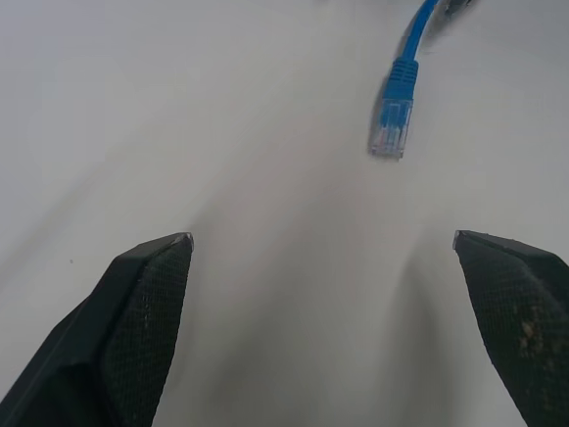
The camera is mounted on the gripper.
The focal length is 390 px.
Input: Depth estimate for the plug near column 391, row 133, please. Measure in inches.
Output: 5.7
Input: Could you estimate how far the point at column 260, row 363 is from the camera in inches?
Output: 4.4
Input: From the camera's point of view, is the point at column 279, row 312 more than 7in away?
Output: no
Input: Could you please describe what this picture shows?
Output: A blue cable with a clear plastic connector lies on a pale surface, with two dark gripper fingers reaching in from the lower corners.
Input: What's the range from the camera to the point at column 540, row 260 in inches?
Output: 2.8
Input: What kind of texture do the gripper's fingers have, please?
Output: A fine, grid-like texture
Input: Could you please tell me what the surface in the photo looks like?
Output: A plain, pale grey or white surface
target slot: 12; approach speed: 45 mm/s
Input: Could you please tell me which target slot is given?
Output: Slot 12
